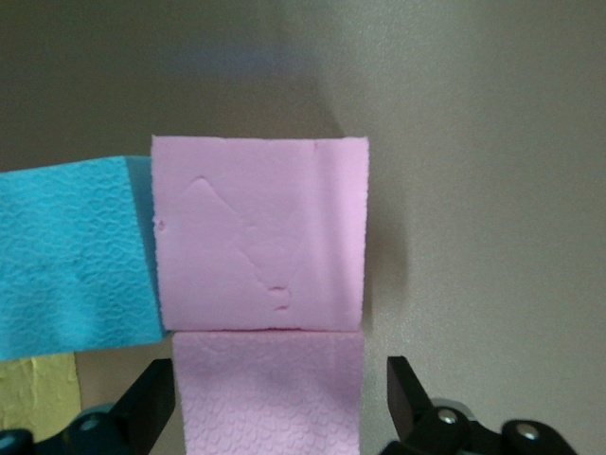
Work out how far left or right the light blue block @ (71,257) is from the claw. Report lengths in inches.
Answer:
2.4 inches to the left.
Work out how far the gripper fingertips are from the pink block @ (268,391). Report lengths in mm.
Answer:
46 millimetres.
